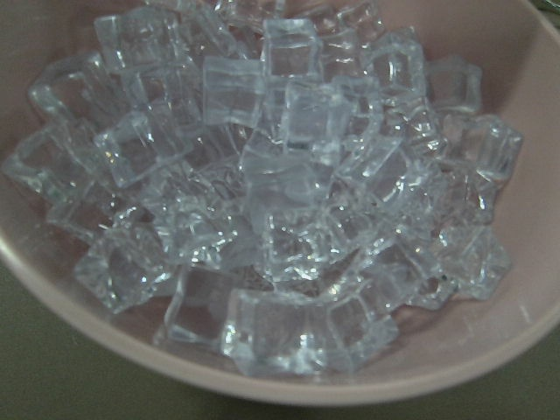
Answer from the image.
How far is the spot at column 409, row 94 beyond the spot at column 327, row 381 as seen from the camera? Roughly 0.089 meters.
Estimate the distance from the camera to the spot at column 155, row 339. 0.096 meters or so.
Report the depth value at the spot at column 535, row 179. Approximately 0.157 meters.
